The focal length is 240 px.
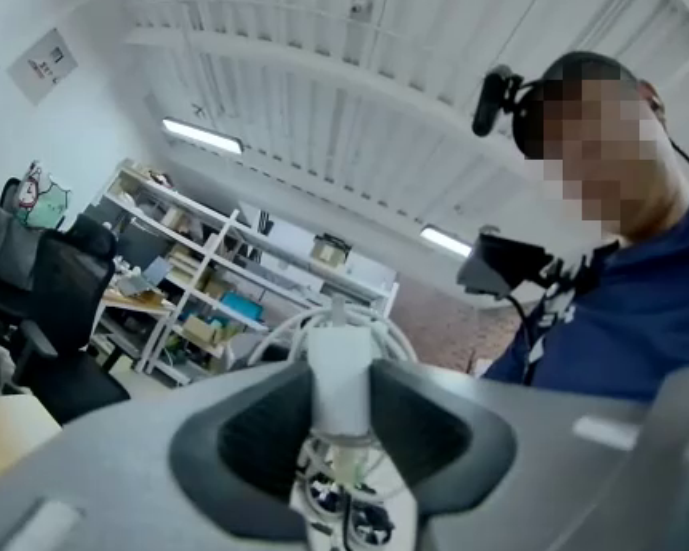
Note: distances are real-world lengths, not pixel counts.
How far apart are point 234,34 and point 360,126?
4.432 feet

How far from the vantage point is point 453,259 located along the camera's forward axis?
3.26 meters

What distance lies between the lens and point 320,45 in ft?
4.08

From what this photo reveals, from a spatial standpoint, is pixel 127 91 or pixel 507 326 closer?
pixel 127 91

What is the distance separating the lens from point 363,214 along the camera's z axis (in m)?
2.85

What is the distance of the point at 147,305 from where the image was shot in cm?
165.9

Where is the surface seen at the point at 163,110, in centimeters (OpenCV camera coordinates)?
(-251.5, -222.1, 235.0)

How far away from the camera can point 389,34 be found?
1044 millimetres

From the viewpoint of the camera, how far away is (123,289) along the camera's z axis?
1448 millimetres

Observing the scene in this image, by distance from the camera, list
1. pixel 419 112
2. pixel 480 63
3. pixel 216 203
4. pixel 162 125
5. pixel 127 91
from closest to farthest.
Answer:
pixel 480 63 < pixel 419 112 < pixel 127 91 < pixel 162 125 < pixel 216 203

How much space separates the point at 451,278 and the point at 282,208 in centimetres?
251.3

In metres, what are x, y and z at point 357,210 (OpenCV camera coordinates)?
(0.161, -0.794, 2.845)

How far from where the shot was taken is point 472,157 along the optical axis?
1.72 metres

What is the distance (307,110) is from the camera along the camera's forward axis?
6.166 feet

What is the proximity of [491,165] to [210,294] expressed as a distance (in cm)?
296.9

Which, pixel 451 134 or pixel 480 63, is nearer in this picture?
pixel 480 63

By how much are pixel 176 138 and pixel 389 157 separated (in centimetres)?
323.1
